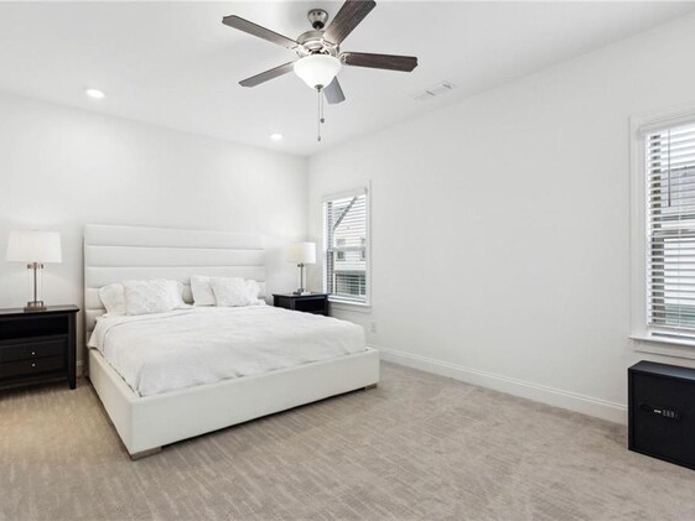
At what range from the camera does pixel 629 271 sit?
9.39ft

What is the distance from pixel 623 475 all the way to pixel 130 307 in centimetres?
398

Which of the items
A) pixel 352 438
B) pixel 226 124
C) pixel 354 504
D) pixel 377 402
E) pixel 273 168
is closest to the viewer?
pixel 354 504

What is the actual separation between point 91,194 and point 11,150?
0.74 meters

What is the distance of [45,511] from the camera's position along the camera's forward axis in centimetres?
179

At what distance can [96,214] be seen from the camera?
4.13m

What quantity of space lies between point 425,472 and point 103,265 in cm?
365

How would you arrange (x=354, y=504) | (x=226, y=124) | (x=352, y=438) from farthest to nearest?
(x=226, y=124) > (x=352, y=438) > (x=354, y=504)

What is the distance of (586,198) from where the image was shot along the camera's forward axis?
308cm

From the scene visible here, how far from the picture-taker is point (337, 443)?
99.8 inches

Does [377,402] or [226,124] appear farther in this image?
[226,124]

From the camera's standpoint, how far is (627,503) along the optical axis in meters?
1.96

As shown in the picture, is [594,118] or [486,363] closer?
[594,118]

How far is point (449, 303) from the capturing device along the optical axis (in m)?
4.04

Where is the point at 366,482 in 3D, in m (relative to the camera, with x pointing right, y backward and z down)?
(0.10, -2.11, 1.18)

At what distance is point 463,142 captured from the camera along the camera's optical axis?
12.8ft

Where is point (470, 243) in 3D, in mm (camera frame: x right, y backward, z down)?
(1187, -3867, -168)

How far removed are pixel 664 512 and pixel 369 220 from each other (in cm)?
366

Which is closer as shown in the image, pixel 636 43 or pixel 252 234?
pixel 636 43

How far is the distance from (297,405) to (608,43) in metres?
3.56

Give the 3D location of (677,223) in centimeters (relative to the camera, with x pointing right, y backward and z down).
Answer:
(221, -272, -25)

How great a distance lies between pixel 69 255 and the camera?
3964 millimetres

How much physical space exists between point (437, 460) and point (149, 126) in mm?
4462
